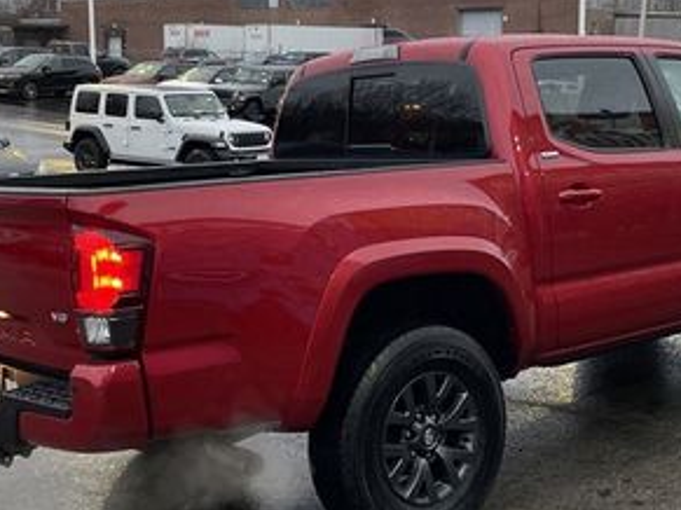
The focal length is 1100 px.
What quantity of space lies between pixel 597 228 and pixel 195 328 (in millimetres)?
1961

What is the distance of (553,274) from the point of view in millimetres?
4659

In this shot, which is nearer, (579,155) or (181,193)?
(181,193)

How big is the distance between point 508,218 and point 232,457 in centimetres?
194

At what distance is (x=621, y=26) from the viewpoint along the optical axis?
60.2 meters

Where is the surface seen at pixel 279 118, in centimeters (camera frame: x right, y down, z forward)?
(-31, -71, 572)

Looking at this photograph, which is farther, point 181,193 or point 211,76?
point 211,76

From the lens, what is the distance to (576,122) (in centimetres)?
484

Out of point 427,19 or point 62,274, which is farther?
point 427,19

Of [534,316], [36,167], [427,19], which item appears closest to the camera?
[534,316]

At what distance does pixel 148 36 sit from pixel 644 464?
7766 centimetres

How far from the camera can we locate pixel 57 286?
145 inches

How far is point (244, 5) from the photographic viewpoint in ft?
246

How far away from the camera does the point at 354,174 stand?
13.4 feet

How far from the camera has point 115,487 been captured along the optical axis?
5106 mm

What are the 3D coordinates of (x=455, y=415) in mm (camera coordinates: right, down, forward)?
(457, 632, 4400)

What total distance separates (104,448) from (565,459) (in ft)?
7.94

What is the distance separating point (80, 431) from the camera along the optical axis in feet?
11.9

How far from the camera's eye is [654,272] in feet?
16.5

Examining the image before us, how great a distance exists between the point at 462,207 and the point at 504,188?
0.85 ft

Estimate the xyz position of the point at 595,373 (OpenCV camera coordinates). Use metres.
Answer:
(1.57, 0.73, 6.76)

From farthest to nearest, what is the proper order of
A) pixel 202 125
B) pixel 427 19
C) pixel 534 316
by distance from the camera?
1. pixel 427 19
2. pixel 202 125
3. pixel 534 316

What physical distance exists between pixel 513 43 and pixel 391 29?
6176cm
